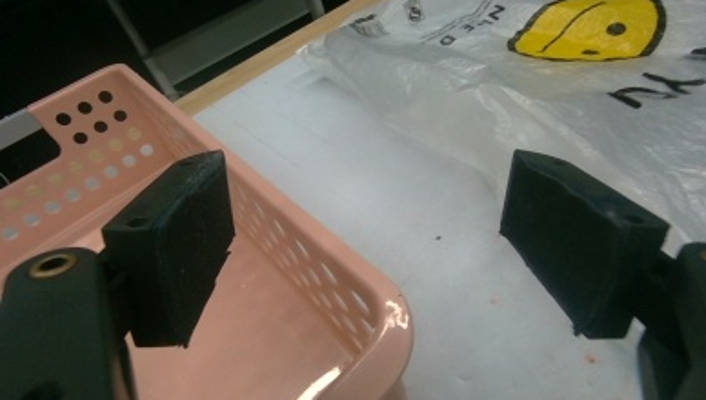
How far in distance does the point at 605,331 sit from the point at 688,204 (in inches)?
5.97

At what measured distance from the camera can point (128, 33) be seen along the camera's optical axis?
1346 millimetres

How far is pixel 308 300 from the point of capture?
0.192 metres

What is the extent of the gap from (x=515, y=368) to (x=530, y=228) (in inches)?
3.26

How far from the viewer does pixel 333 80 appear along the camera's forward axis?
1.132 feet

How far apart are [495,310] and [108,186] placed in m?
0.275

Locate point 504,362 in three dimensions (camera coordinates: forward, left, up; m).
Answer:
(0.158, -0.061, -0.065)

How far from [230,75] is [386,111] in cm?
25.5

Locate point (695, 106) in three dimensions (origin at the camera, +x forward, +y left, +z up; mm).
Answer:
(228, -197, 54)

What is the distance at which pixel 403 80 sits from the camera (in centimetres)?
26.9

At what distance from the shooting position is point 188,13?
146.6cm

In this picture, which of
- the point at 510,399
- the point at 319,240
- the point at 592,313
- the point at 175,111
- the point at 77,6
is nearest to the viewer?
the point at 592,313

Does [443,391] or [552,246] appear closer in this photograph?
[552,246]

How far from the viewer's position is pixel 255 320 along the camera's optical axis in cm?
19.5

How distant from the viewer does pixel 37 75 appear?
1.328 metres

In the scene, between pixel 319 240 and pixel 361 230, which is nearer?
pixel 319 240

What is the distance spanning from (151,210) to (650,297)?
0.313 ft

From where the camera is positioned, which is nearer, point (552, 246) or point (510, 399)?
point (552, 246)

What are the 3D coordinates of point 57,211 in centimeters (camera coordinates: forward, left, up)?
(27.5, 20.9, -0.8)

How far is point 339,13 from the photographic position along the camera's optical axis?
1.667 feet

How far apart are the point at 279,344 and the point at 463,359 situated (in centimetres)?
8.3

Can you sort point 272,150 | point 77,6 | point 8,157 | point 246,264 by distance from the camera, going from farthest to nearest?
point 8,157 → point 77,6 → point 272,150 → point 246,264

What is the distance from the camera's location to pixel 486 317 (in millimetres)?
172
